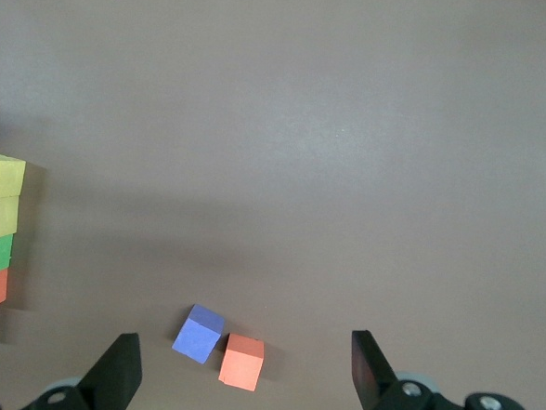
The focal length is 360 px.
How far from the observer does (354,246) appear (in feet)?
2.032

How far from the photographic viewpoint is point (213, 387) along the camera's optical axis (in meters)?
0.639

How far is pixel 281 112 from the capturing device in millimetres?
589

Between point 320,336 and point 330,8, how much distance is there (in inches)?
21.65

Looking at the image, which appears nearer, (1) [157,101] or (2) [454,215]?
(1) [157,101]

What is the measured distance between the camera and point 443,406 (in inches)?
4.06

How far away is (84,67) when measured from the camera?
56.9 centimetres

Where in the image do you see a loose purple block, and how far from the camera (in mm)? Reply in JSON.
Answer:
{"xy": [199, 334], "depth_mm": 569}

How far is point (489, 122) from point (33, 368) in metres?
0.895

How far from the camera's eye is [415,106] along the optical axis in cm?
59.6

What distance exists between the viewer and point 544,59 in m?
0.595

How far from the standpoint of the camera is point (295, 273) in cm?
62.1

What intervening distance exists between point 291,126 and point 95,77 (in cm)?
32.5

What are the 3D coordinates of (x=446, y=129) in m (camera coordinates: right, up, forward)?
(0.291, 0.126, 0.602)

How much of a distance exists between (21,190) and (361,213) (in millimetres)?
569

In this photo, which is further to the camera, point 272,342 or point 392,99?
point 272,342

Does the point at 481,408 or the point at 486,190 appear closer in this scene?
the point at 481,408

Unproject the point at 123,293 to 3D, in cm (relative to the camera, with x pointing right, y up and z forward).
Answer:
(-25.6, -15.2, 61.3)
